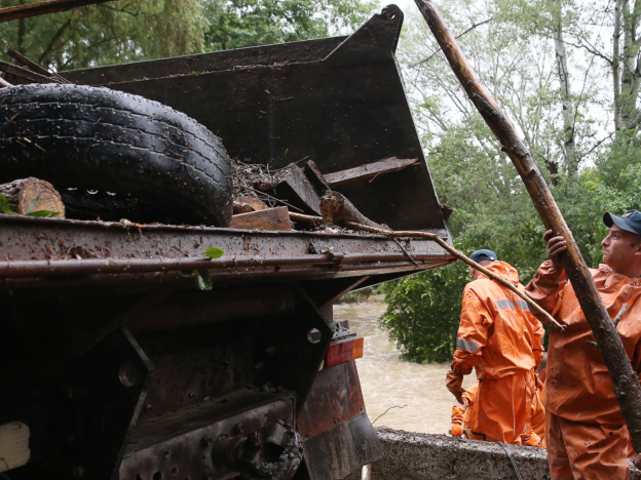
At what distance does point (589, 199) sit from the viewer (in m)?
10.5

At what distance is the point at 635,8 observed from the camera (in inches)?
576

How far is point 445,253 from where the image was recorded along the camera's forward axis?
8.33ft

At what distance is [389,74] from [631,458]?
219cm

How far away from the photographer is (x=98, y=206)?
1.57 m

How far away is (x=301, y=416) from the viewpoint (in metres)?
2.42

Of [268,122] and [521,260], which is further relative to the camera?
[521,260]

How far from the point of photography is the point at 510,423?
14.5ft

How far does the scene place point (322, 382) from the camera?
254cm

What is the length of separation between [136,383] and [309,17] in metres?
18.1

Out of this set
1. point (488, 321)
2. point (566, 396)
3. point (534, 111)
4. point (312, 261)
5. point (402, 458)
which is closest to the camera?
point (312, 261)

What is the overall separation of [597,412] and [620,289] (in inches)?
23.8

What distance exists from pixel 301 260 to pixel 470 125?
15464mm

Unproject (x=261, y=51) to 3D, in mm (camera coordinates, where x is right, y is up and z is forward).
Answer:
(-281, 922, 3038)

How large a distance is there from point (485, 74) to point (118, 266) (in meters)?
20.5

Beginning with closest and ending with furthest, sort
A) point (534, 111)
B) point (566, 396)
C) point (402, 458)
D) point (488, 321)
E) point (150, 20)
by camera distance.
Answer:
point (566, 396) < point (402, 458) < point (488, 321) < point (150, 20) < point (534, 111)

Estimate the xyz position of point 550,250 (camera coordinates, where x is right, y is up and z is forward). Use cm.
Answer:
(97, -5, 247)

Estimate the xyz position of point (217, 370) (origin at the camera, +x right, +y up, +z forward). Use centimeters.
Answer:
(-38, -49, 232)

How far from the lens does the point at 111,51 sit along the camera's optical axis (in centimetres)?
978

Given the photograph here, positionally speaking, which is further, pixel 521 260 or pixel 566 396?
pixel 521 260

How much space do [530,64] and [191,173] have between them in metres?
19.9

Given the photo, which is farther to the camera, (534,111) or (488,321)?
(534,111)

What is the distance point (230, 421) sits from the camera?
2044 mm
